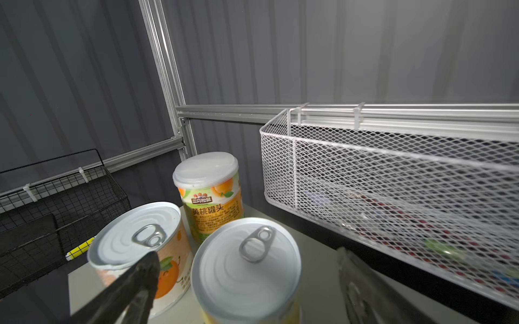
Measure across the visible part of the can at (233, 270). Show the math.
Physical size ≈ 7.2 cm
Opposite edges: (191, 270), (301, 270)
Size in the image = 301 − 191 = 110 px
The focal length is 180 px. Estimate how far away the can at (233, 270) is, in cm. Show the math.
Depth = focal length × physical size ÷ size in the image = 180 × 7.2 ÷ 110 = 11.8 cm
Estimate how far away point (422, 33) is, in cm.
20.3
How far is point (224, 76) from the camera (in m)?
0.433
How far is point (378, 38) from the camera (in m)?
0.229
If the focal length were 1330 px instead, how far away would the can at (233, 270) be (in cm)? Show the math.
Depth = focal length × physical size ÷ size in the image = 1330 × 7.2 ÷ 110 = 87.1 cm
